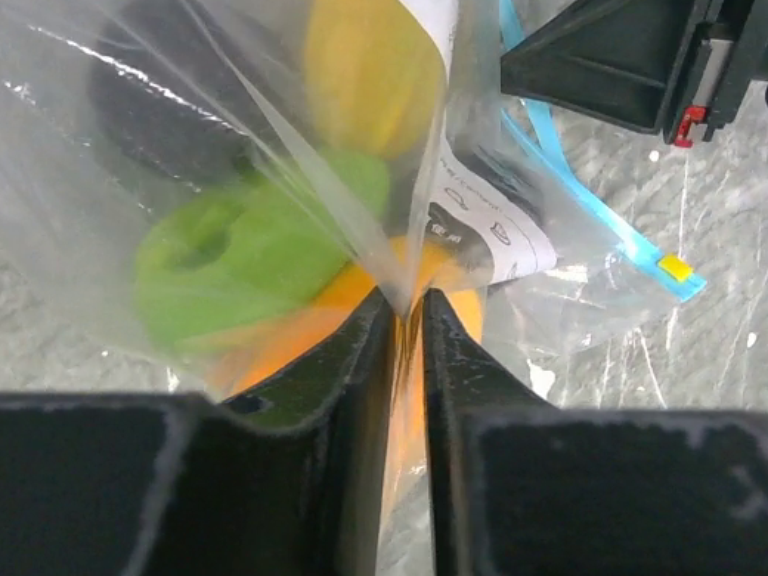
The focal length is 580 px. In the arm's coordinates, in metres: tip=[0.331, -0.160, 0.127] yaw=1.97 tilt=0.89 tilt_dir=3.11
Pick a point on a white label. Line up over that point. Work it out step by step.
White label: at (520, 248)
Where the gripper would land: (342, 262)
Error right in the image ≈ 0.049 m
Error up in the image ≈ 0.008 m
Image right, in the arm's axes = (cos(yaw), sin(yaw)) = (cos(1.97), sin(1.97)) = (-0.389, 0.921)
Image up, in the arm's axes = (-sin(yaw), cos(yaw)) = (-0.921, -0.389)
Move = error right × image right + error up × image up = 0.049 × (-0.389, 0.921) + 0.008 × (-0.921, -0.389) = (-0.026, 0.042) m
Target = tip + move = (0.331, -0.160) + (-0.026, 0.042) = (0.305, -0.118) m
Distance to move = √((-0.026)² + 0.042²) = 0.049 m
Lined up before moving (within 0.02 m)? 0.049 ≥ 0.02, so no
